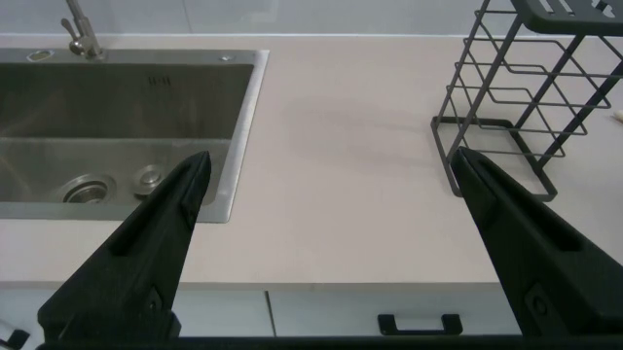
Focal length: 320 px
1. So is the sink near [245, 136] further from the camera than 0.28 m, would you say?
yes
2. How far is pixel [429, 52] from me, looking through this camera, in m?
0.659
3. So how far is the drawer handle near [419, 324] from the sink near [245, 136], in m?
0.336
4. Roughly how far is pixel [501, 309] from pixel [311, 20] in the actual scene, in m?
0.631
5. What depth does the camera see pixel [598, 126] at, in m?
0.489
